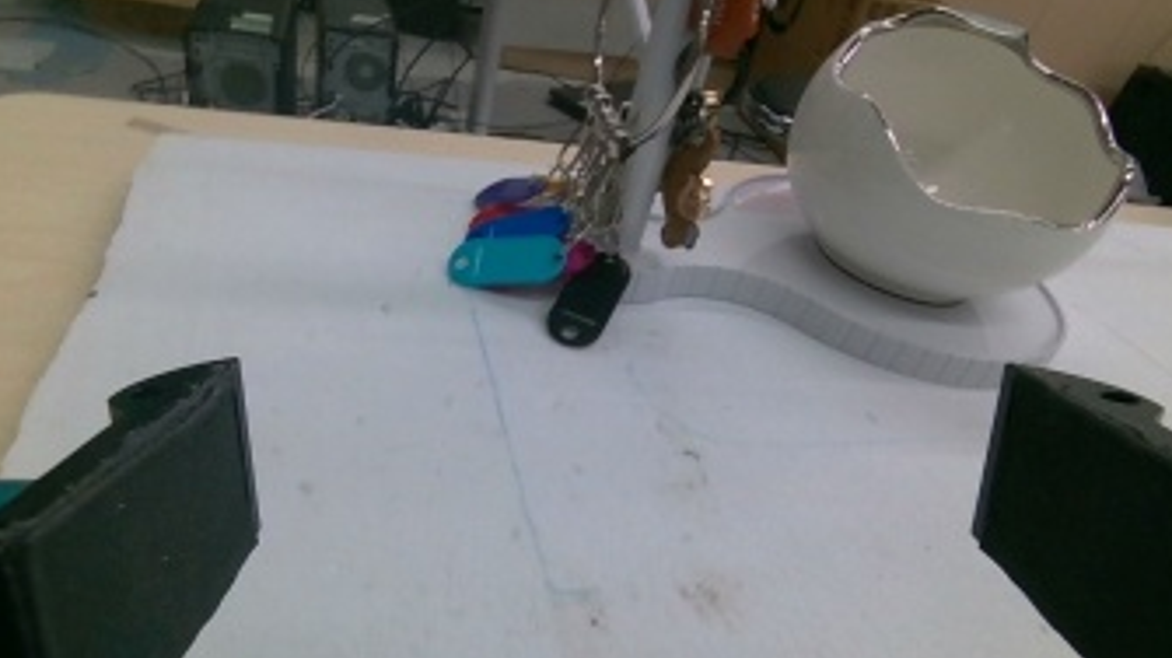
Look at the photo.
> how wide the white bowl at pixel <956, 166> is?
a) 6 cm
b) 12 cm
b
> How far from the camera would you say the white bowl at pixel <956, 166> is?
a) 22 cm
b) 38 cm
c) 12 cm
b
